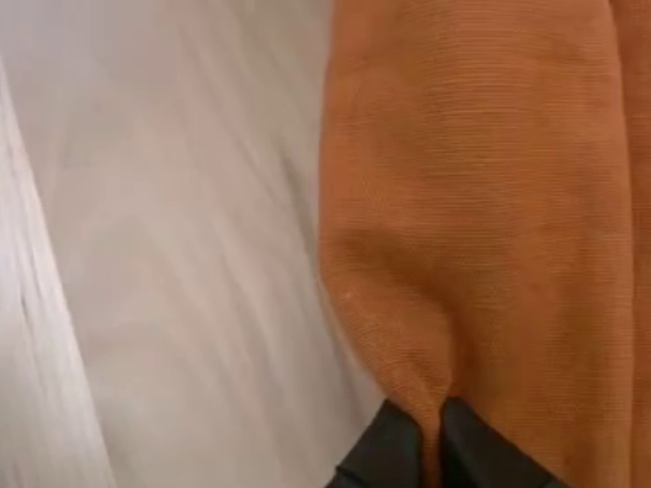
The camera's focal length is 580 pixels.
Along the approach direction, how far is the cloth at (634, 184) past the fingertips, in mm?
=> 21 millimetres.
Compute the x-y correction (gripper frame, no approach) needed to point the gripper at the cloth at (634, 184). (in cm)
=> Right by 4.0 centimetres, up by 4.1 centimetres.
